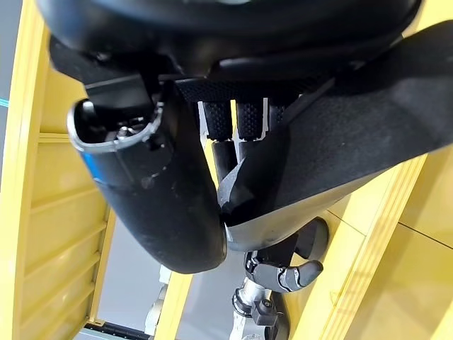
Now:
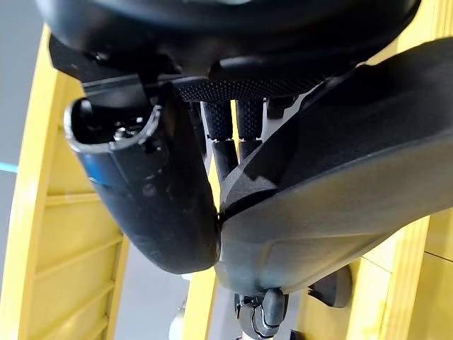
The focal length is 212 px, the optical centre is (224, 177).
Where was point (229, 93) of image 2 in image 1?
on the gripper
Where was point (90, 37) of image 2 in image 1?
on the gripper
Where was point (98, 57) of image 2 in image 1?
on the gripper
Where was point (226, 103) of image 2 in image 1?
on the gripper
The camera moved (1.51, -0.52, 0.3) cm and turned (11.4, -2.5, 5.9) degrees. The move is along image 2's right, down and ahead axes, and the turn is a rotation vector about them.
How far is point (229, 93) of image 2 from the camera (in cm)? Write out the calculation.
Match in image 1: it moves with the camera, so can't triangulate
Estimated depth ≈ 8.1 cm
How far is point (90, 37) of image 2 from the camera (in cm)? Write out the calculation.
Match in image 1: it moves with the camera, so can't triangulate
Estimated depth ≈ 4.4 cm
